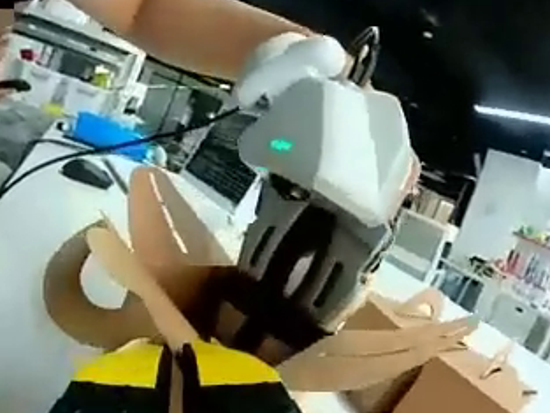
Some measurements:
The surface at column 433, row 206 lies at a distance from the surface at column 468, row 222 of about 73.3 centimeters.
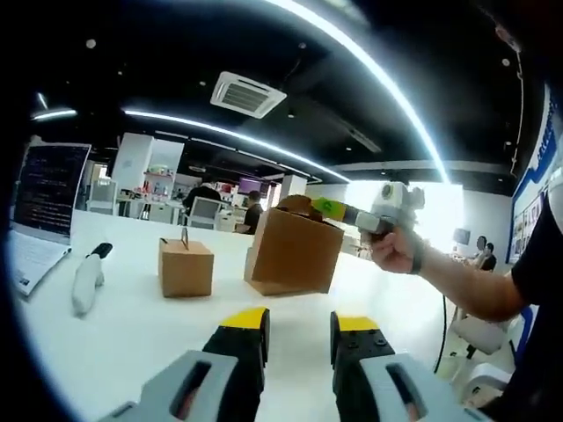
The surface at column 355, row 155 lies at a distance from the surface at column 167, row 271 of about 437.6 centimeters.
